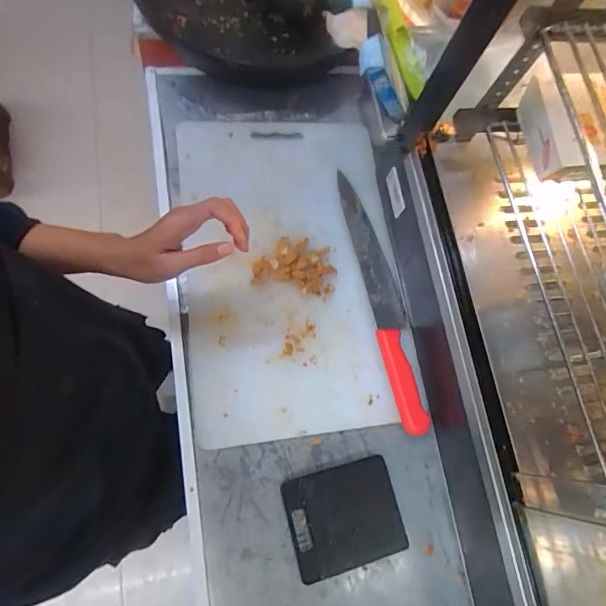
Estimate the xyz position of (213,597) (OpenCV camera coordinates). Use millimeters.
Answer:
(-92, 306, 454)

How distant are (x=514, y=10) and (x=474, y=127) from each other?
0.138m

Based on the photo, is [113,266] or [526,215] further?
[526,215]

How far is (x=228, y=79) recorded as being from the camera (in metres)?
0.615

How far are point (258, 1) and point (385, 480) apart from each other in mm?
667

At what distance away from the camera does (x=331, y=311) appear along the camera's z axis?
55.7cm

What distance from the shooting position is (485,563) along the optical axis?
516 millimetres

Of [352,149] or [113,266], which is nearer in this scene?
[113,266]

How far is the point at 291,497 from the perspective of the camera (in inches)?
19.24

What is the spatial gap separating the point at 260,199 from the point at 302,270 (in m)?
0.123

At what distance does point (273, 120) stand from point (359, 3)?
18.8cm

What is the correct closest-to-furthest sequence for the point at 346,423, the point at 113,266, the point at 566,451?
the point at 113,266, the point at 566,451, the point at 346,423

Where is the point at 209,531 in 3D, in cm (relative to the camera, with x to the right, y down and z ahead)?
(-10.1, 24.7, 47.3)

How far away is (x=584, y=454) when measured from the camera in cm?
44.6

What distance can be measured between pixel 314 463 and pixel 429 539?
0.530 ft

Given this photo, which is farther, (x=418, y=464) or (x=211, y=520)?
(x=418, y=464)

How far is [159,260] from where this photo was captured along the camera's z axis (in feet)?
1.275

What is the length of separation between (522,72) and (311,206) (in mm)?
286

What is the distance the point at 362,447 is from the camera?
527 mm

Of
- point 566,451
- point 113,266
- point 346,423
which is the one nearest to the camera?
point 113,266

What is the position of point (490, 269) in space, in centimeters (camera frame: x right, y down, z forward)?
(22.7, -4.1, 52.9)

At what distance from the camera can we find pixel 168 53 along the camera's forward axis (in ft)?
2.095

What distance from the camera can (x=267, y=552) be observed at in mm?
473
